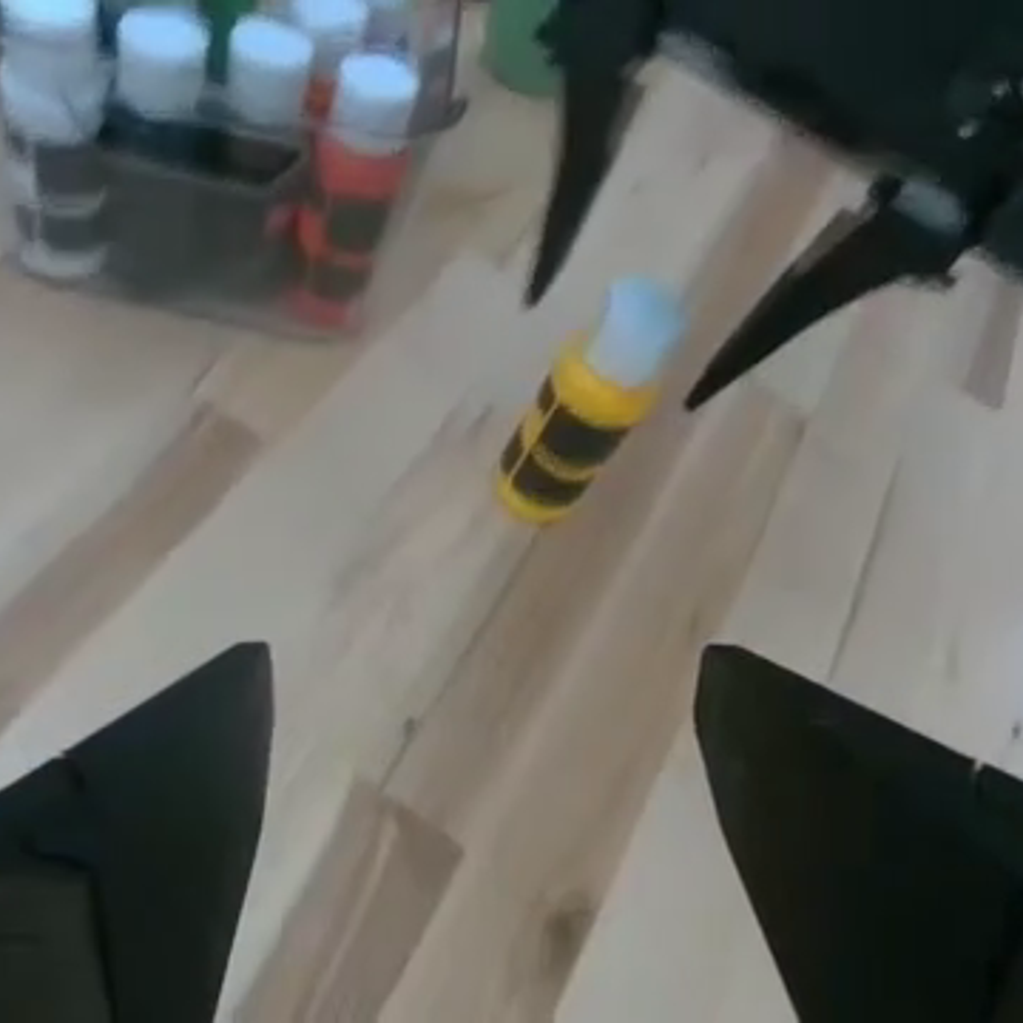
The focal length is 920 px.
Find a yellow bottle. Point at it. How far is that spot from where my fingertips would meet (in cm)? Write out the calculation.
Where the fingertips would meet: pixel (509, 683), depth ≈ 11.0 cm
Yellow bottle: pixel (598, 396), depth ≈ 29.1 cm
Forward = object depth - fingertip depth = 29.1 - 11.0 = 18.1 cm
Right of the fingertips ≈ 4.5 cm
Down from the fingertips ≈ -5.9 cm
Straight-line distance = sqrt(forward^2 + right^2 + down^2) = sqrt(18.1^2 + 4.5^2 + (-5.9)^2) = 19.6 cm
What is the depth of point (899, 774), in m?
0.07
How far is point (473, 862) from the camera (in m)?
0.28
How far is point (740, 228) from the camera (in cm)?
48.8
